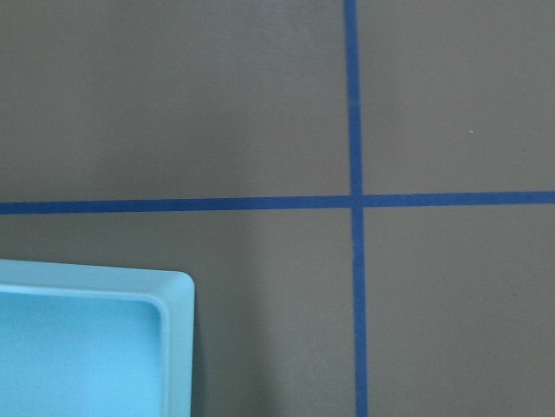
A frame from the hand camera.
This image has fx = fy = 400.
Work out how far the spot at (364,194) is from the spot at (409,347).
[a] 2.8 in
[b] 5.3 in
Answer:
b
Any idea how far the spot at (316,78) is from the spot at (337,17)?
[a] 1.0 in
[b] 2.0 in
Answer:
b
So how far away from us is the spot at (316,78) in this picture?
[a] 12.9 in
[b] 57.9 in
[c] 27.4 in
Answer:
a
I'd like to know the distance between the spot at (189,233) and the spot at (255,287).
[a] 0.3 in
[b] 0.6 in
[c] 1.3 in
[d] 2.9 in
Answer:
d
